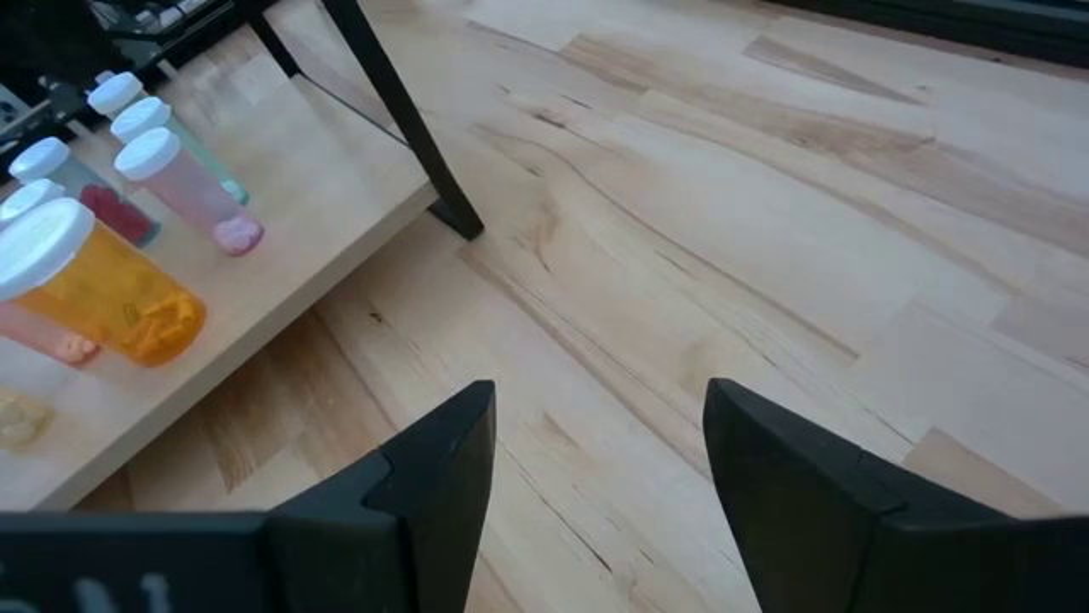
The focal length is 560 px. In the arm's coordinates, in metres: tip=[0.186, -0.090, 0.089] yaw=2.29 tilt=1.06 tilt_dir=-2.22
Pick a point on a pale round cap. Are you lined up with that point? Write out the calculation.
Pale round cap: at (145, 116)
Spot straight below the gripper: (677, 543)
Offset right in the image ≈ -0.204 m
Offset up in the image ≈ 0.176 m
Image right, in the arm's axes = (cos(yaw), sin(yaw)) = (cos(2.29), sin(2.29)) = (-0.659, 0.752)
Image up, in the arm's axes = (-sin(yaw), cos(yaw)) = (-0.752, -0.659)
Move = offset right × image right + offset up × image up = -0.204 × (-0.659, 0.752) + 0.176 × (-0.752, -0.659) = (0.002, -0.269) m
Goal = tip + move = (0.186, -0.090) + (0.002, -0.269) = (0.188, -0.359) m
Distance to move = √(0.002² + (-0.269)²) = 0.269 m
Lined up (within 0.02 m)? 0.269 ≥ 0.02, so no
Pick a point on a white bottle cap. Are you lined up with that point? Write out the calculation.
White bottle cap: at (145, 155)
Spot straight below the gripper: (677, 543)
Offset right in the image ≈ -0.187 m
Offset up in the image ≈ 0.143 m
Image right, in the arm's axes = (cos(yaw), sin(yaw)) = (cos(2.29), sin(2.29)) = (-0.659, 0.752)
Image up, in the arm's axes = (-sin(yaw), cos(yaw)) = (-0.752, -0.659)
Move = offset right × image right + offset up × image up = -0.187 × (-0.659, 0.752) + 0.143 × (-0.752, -0.659) = (0.016, -0.235) m
Goal = tip + move = (0.186, -0.090) + (0.016, -0.235) = (0.202, -0.325) m
Distance to move = √(0.016² + (-0.235)²) = 0.236 m
Lined up (within 0.02 m)? 0.236 ≥ 0.02, so no
